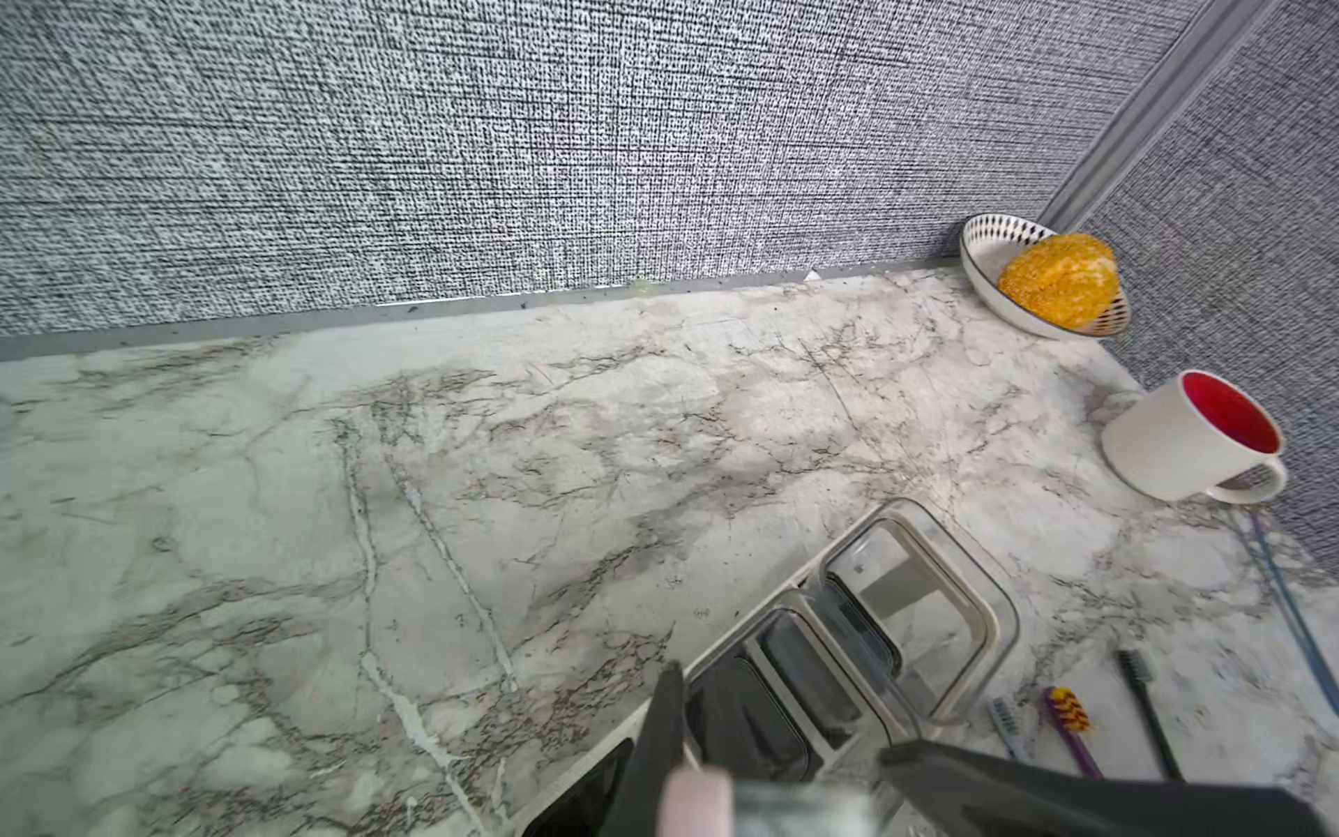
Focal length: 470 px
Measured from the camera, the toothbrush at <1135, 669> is 31.9cm away.
